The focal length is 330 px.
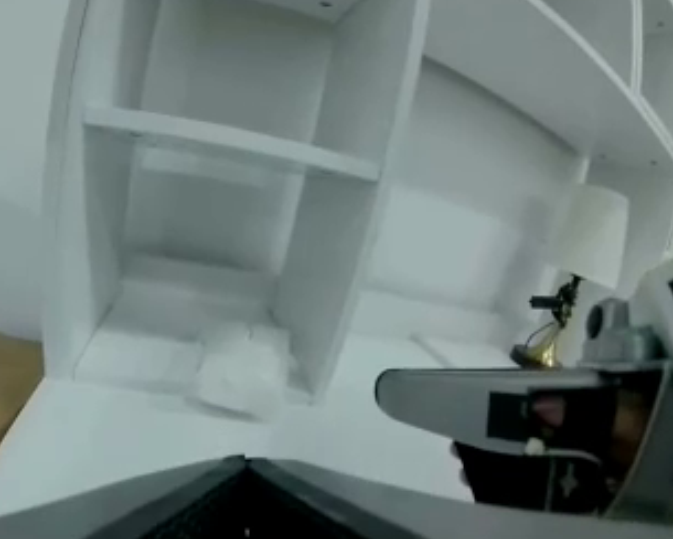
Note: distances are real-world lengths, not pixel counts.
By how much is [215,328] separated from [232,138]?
23.8 centimetres

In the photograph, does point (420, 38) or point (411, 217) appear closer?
point (420, 38)

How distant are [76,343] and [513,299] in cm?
89.0

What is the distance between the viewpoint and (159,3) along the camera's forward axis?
35.1cm

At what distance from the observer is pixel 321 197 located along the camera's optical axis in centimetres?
43.4

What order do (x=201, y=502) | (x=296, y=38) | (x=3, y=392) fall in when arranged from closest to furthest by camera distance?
(x=201, y=502)
(x=3, y=392)
(x=296, y=38)

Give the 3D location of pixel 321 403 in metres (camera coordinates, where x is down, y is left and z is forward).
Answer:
(0.152, 0.013, 0.368)

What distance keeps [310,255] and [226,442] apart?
10.10 inches

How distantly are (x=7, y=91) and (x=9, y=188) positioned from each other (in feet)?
0.54

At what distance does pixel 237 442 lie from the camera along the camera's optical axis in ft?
0.89

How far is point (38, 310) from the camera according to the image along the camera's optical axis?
43.8 cm

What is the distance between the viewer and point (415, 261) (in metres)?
0.67

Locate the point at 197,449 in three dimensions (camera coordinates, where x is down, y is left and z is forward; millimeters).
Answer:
(157, 113, 246)

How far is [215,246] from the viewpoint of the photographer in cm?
52.1

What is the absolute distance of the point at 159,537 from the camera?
0.05 metres

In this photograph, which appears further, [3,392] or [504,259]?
[504,259]

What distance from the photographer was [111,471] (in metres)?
0.19

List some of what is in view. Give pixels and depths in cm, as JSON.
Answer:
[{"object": "upright divider", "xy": [329, 195], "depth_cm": 40.7}, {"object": "white shelf", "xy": [104, 122], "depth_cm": 20.8}]
